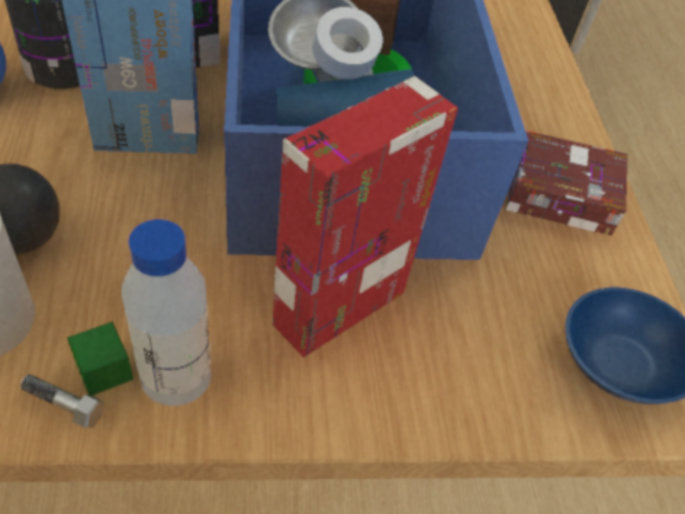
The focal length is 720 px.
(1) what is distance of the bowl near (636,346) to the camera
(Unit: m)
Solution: about 0.54 metres
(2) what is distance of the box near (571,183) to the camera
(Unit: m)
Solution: about 0.61 metres
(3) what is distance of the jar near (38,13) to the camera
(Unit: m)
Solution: about 0.61 metres
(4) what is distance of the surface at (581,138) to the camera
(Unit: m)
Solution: about 0.70 metres
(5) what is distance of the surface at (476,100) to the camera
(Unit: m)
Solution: about 0.59 metres
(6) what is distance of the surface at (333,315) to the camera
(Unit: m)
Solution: about 0.49 metres
